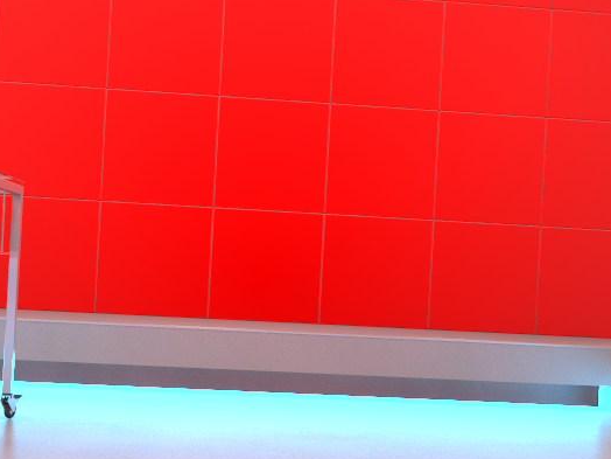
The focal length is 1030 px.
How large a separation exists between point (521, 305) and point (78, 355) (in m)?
2.03

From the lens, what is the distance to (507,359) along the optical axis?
3.89 m

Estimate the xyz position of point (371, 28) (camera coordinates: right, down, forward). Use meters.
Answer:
(0.30, -0.91, 4.74)

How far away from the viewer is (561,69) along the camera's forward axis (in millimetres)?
4762

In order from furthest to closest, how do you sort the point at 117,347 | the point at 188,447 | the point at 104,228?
the point at 104,228 > the point at 117,347 > the point at 188,447

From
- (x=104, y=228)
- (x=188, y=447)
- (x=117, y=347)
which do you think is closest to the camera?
(x=188, y=447)

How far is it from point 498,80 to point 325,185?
0.93 meters

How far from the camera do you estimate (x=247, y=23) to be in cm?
471

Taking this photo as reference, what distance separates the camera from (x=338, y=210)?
4.69 m

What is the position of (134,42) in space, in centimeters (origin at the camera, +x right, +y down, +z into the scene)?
(-76, -83, 469)

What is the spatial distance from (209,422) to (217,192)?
1.71 m

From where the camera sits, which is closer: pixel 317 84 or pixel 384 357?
pixel 384 357

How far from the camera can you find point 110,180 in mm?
4657

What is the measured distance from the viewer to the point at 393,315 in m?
4.68

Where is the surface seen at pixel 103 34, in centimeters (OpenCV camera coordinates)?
(-90, -86, 469)

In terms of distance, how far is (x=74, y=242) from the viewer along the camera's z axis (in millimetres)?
4638

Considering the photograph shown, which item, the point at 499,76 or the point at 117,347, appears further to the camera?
the point at 499,76

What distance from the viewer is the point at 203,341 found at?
3846mm

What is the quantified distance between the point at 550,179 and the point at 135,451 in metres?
2.78

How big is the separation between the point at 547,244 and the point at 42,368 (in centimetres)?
229

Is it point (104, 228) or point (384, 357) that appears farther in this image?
point (104, 228)

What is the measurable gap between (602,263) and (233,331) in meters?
1.87

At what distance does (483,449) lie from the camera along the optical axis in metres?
2.86
